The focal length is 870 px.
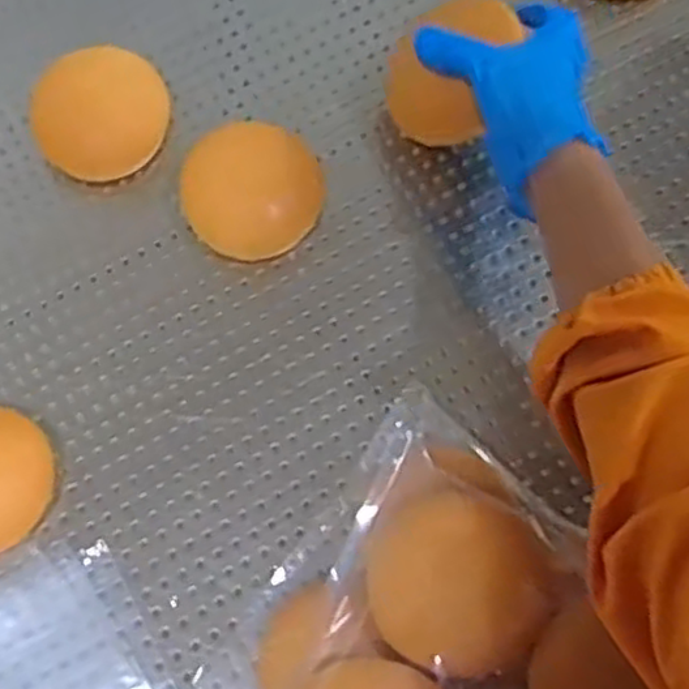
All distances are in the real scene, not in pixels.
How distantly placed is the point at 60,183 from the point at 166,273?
108 millimetres

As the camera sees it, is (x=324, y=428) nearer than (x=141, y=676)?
No

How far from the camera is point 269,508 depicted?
55.8 centimetres

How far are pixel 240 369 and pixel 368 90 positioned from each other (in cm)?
22.8

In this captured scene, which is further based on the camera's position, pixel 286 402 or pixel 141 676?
pixel 286 402

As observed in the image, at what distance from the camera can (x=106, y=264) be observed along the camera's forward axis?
60.7 centimetres

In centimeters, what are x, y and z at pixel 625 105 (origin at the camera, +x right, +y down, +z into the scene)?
(20.3, -17.5, 68.7)

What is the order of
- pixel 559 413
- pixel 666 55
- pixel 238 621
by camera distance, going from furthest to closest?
pixel 666 55, pixel 238 621, pixel 559 413

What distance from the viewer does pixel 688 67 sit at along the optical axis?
68.7 cm

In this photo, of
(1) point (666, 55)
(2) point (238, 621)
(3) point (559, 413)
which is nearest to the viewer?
(3) point (559, 413)

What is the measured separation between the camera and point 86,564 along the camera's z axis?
53.7cm

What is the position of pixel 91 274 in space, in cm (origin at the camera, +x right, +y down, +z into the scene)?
(-18.0, -4.9, 60.3)

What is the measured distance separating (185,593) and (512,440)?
0.230 metres

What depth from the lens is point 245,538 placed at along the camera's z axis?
55.1 cm

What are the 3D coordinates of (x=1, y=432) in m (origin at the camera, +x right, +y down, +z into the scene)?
(-0.222, 0.057, 0.538)

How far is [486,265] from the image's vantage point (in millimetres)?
621

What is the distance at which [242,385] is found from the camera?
583 mm

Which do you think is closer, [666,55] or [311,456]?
[311,456]

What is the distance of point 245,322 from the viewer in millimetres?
596

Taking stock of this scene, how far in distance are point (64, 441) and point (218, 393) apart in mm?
109

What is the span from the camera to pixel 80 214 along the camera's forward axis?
617 mm

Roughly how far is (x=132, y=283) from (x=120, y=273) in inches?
0.49

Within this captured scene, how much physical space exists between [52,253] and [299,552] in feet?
0.901
